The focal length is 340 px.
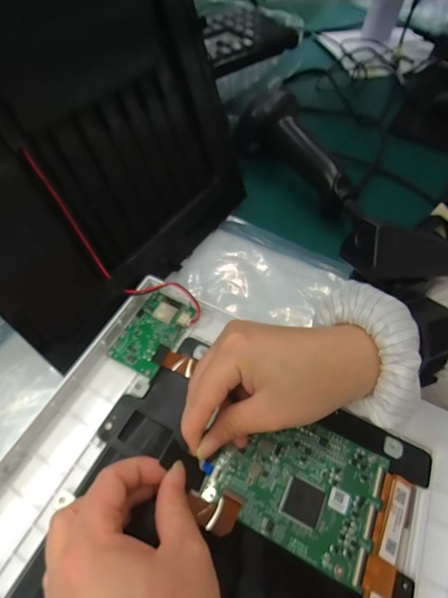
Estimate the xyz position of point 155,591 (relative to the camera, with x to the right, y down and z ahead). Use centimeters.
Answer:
(-2.6, 10.9, 12.6)

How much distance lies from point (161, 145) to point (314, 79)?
0.323m

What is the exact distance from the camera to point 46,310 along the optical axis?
21.1 cm

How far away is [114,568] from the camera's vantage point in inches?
5.15

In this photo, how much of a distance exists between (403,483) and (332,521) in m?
0.050

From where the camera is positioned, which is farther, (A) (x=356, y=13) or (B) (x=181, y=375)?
(A) (x=356, y=13)

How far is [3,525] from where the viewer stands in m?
0.187

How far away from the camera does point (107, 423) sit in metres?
0.217

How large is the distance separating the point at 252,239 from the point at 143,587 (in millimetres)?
267

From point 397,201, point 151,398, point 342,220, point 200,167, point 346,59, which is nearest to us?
point 151,398

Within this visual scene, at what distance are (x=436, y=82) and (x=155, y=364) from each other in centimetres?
64.0

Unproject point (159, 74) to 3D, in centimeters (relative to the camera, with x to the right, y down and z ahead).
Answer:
(-5.2, -18.0, 27.2)

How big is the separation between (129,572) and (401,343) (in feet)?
0.508

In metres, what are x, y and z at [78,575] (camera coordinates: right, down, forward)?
(-0.055, 0.104, 0.128)

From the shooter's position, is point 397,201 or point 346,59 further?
point 346,59

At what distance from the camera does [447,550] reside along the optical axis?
0.626 ft

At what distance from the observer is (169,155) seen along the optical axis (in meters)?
0.312

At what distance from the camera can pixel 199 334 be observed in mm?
261

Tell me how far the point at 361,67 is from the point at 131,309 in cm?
49.2

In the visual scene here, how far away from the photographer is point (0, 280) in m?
0.187

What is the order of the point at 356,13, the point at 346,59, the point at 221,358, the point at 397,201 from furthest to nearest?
the point at 356,13 → the point at 346,59 → the point at 397,201 → the point at 221,358

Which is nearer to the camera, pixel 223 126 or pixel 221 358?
pixel 221 358

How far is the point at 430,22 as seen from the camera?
558 mm
